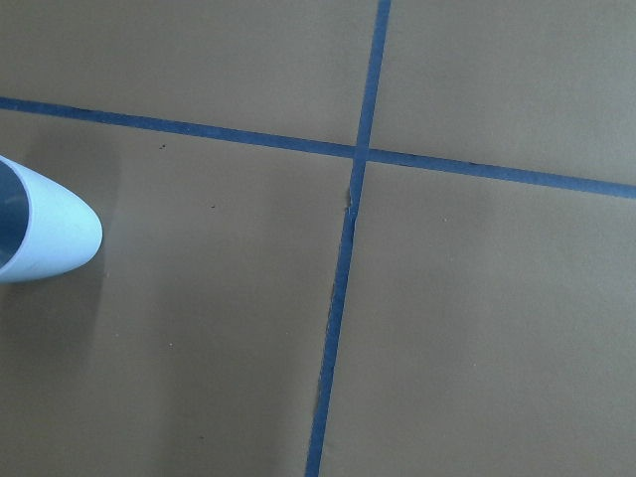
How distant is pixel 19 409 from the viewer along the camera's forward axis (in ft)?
1.16

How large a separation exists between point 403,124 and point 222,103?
0.15 meters

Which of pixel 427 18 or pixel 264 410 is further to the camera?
pixel 427 18

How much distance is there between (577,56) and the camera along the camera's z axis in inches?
14.62

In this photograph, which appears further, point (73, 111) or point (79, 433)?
point (73, 111)

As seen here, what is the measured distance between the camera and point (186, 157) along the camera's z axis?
0.37 m

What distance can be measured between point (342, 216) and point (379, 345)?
4.10 inches

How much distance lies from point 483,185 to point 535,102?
8.0 cm

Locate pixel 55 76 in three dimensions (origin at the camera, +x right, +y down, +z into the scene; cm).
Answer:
(-21.9, -13.4, 38.0)

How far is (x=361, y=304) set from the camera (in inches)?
14.03

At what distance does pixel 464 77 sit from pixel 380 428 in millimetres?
285

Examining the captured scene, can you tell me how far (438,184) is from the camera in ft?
1.19

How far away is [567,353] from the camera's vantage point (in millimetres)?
349

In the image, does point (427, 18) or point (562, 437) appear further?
point (427, 18)

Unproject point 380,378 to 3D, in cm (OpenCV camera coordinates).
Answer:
(4.6, 10.8, 35.1)

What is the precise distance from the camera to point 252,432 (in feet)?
1.15

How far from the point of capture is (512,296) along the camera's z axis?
35.4 cm

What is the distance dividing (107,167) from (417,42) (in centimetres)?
27.2

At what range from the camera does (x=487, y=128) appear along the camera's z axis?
36.7cm

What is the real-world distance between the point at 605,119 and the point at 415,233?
0.583ft

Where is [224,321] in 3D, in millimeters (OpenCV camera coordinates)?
(-74, 66, 358)
